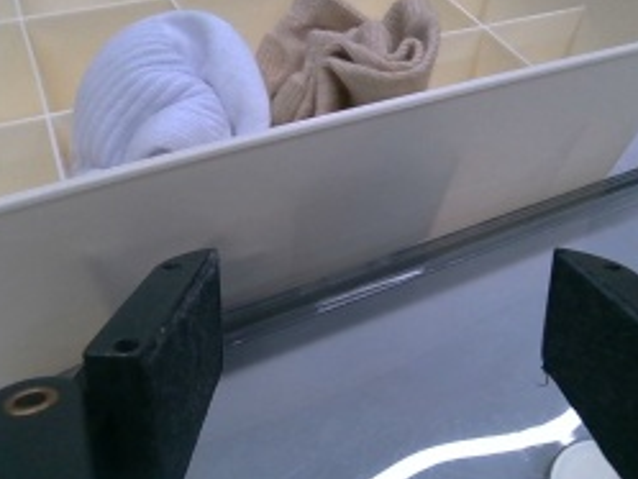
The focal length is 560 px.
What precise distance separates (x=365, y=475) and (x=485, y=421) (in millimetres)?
42

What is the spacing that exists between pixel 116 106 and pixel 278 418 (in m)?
0.104

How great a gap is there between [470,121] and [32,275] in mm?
125

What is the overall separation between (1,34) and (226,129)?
0.111 meters

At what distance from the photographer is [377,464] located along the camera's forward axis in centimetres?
15.9

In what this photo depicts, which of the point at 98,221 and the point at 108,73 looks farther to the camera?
the point at 108,73

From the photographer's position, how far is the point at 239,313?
0.185m

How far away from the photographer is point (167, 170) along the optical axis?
5.03 inches

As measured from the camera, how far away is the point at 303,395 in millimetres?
172

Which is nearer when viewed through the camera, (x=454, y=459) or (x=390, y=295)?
(x=454, y=459)

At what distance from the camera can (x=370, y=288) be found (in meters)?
0.200

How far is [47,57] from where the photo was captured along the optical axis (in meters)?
0.223

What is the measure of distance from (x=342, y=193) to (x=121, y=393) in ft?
0.345

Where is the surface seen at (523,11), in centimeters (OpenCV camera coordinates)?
(10.4, -11.5, 28.2)

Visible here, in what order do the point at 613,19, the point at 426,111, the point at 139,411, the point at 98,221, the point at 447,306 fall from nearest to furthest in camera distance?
the point at 139,411 < the point at 98,221 < the point at 426,111 < the point at 447,306 < the point at 613,19

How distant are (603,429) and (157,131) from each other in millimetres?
125

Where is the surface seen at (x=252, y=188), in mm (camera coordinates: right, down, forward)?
(-17, -13, 145)

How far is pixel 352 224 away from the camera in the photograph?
0.179 metres

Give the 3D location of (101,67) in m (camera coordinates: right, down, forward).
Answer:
(-0.065, -0.051, 0.168)

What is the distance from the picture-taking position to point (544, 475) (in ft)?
0.523

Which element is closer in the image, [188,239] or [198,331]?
[198,331]

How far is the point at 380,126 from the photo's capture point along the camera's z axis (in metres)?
0.149

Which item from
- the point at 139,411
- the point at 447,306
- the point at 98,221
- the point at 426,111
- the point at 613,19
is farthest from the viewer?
the point at 613,19
